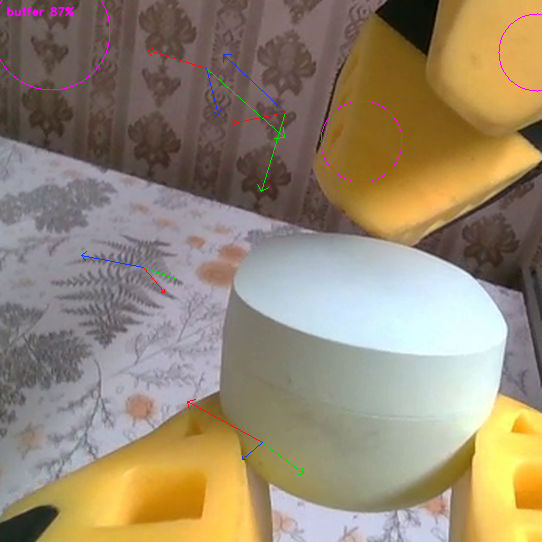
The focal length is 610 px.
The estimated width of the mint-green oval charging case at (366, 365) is 3.5 cm.
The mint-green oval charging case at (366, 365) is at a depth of 6.7 cm.
